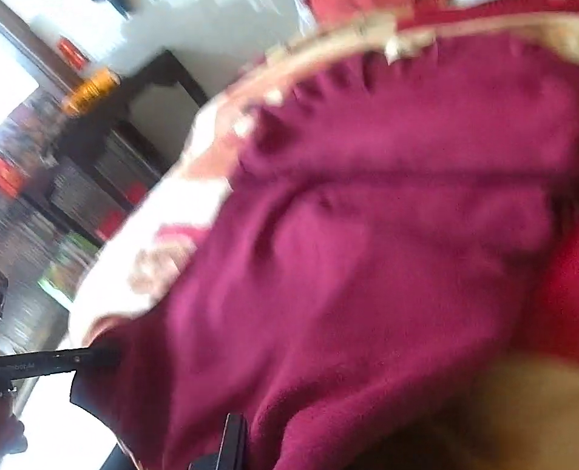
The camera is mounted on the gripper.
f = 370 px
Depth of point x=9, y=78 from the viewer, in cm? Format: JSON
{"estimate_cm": 190.6}
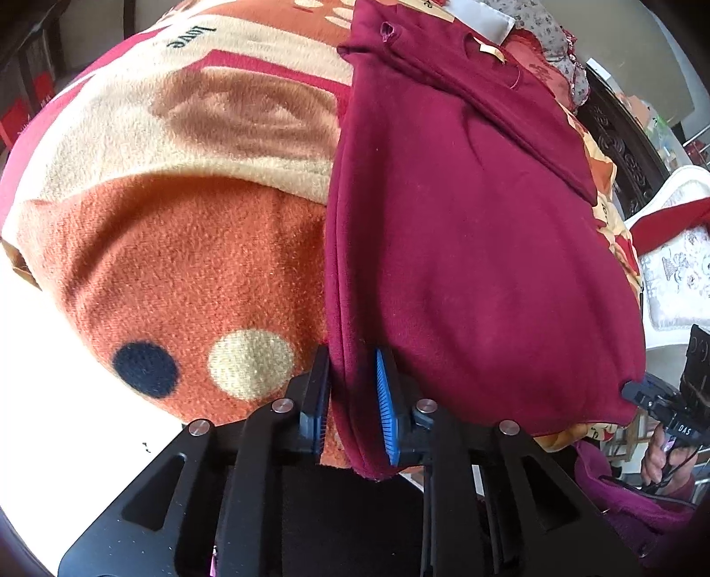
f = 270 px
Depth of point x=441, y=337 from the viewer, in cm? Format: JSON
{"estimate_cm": 12.9}
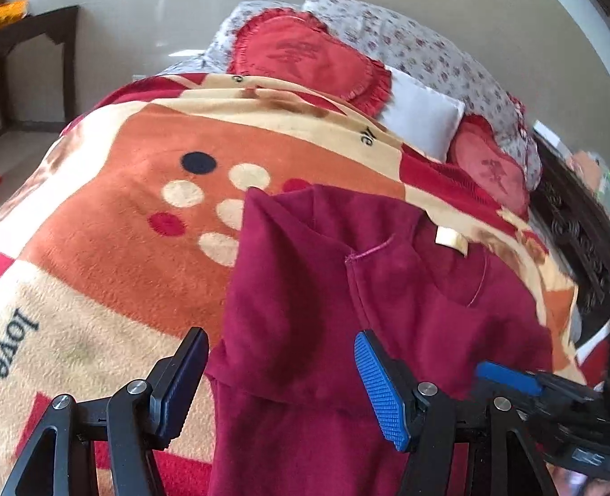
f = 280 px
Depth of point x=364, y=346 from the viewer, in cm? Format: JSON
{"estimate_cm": 10.7}
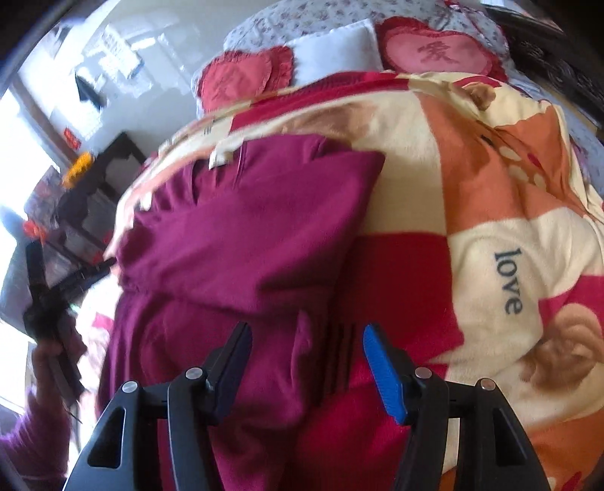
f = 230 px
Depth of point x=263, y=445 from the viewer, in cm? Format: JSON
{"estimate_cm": 12.2}
